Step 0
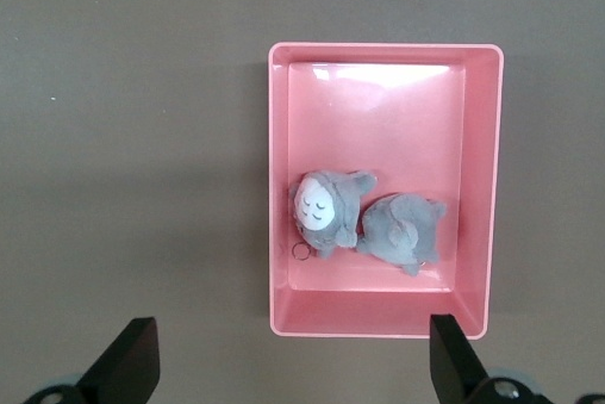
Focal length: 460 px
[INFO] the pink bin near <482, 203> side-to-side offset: Right by 19.1 centimeters
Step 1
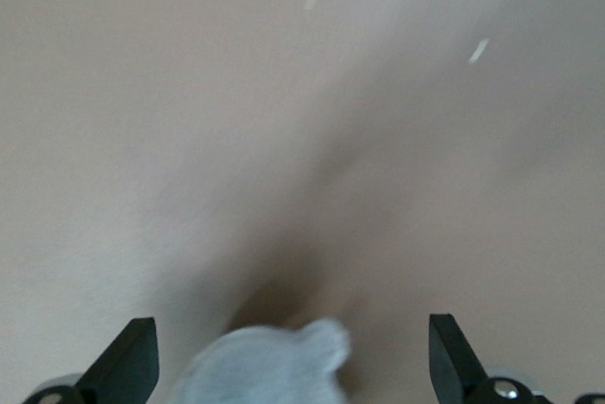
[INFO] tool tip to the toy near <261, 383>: 5.9 centimeters
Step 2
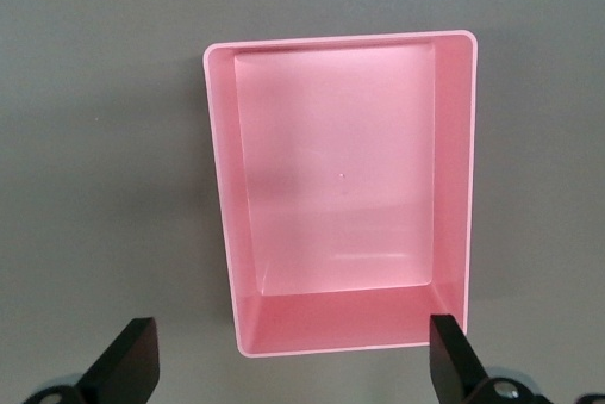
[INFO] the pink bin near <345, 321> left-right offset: Right by 3.9 centimeters
